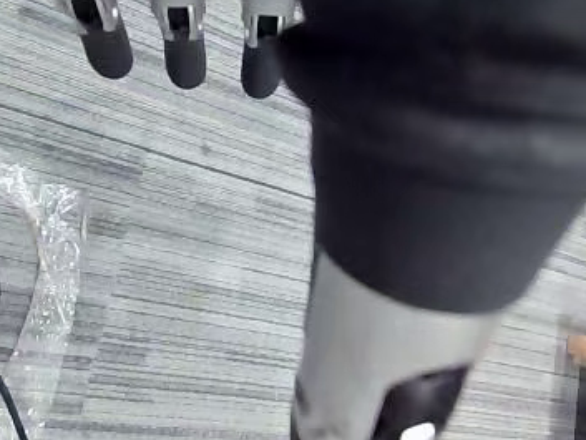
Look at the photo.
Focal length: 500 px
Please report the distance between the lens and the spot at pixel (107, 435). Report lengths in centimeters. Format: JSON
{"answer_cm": 55.9}
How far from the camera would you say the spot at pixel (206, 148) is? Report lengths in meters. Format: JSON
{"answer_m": 0.609}
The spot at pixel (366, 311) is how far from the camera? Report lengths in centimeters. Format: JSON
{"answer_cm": 6.3}
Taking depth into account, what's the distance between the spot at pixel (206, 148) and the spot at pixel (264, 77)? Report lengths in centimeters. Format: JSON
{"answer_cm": 45.8}
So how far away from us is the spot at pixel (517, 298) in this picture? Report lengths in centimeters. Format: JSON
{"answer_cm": 5.8}
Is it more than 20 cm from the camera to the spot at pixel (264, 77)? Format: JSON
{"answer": false}
